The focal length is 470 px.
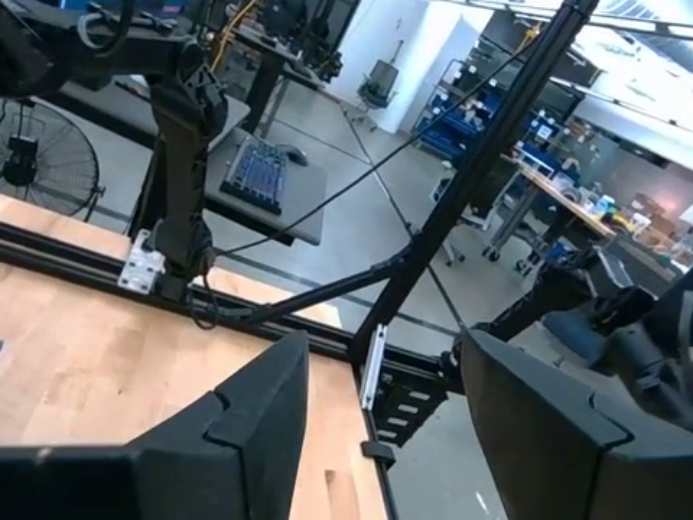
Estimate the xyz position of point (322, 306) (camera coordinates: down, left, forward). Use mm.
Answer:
(102, 52, 1019)

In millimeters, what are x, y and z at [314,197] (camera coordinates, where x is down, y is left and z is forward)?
(-187, 97, 1393)

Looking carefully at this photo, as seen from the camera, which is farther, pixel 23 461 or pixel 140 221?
pixel 140 221

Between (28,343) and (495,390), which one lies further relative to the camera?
(28,343)

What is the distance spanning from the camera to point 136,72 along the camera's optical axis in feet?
1.345

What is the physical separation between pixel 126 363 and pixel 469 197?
578mm

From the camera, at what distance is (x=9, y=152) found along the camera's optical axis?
1786mm

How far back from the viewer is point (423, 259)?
81.1 cm

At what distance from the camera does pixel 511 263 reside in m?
5.271

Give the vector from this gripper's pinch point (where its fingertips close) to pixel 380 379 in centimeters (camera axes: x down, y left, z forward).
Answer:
(21.9, -5.9, 82.9)

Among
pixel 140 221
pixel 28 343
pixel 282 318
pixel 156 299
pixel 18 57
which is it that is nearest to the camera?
pixel 18 57

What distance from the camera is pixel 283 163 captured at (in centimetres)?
145.7

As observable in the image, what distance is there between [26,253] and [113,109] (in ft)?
1.549

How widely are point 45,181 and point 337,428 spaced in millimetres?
1782

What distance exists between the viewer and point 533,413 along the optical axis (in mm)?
74

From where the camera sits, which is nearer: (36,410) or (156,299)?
(36,410)

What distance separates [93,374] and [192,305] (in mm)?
216

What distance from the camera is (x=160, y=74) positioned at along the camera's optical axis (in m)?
0.467

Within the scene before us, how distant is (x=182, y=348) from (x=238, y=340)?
0.356ft

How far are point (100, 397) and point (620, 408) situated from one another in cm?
64.1

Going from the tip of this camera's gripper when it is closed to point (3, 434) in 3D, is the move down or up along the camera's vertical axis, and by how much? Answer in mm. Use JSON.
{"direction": "down", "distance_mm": 166}

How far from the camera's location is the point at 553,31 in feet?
2.175

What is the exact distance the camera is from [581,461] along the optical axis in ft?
0.206

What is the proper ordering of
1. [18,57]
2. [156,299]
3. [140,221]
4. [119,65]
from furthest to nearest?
[140,221]
[156,299]
[119,65]
[18,57]

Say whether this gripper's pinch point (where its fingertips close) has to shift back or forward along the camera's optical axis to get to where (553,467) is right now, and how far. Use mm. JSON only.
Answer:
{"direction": "back", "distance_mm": 40}

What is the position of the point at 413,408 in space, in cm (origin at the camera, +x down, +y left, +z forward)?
(31.1, -14.1, 98.2)

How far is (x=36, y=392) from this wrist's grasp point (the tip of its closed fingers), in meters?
0.593
